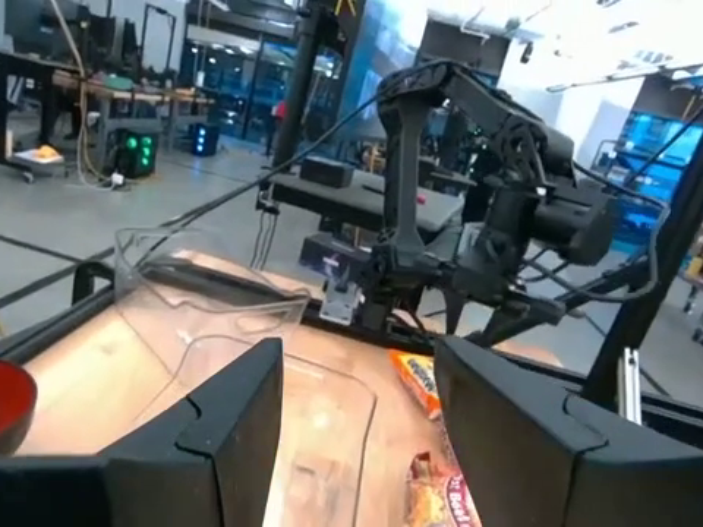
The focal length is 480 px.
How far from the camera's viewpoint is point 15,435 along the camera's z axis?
313 millimetres

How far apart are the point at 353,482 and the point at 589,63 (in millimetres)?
5558

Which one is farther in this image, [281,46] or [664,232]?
[281,46]

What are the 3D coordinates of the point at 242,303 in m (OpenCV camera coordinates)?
(-0.172, 0.063, 0.734)

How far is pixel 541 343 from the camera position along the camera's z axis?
90.7 cm

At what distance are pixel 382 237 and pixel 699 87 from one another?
18.003 ft

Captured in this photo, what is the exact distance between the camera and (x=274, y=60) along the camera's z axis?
5182 mm

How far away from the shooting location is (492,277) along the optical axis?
1.790 ft

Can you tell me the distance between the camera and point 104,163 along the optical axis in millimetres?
4203

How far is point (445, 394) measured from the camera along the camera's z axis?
99 millimetres

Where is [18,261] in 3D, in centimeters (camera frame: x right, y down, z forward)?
(-178.6, -1.2, 238.5)

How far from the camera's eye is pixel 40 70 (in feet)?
11.83

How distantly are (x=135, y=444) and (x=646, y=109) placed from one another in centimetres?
597.3

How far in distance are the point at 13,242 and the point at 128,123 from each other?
224.3cm

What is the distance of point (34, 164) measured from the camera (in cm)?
366.9

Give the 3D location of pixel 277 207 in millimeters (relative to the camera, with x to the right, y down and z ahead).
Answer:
(-193, -145, 1217)

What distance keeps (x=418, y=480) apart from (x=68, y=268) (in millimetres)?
2596

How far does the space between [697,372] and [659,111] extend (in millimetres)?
2738

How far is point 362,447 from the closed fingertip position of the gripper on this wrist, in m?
0.43

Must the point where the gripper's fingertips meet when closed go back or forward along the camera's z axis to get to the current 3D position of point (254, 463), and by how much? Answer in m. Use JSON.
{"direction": "back", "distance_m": 0.033}

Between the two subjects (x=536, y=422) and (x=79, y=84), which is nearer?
(x=536, y=422)

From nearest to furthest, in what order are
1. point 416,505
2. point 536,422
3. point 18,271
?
1. point 536,422
2. point 416,505
3. point 18,271

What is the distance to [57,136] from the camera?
4088 millimetres

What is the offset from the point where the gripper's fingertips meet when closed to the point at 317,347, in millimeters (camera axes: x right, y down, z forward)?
(-52, 101, 573)

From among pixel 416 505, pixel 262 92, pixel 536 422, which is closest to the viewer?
pixel 536 422

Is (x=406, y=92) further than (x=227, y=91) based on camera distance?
No

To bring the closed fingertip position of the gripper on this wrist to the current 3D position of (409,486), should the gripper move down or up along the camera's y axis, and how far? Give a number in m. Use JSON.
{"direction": "down", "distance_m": 0.191}
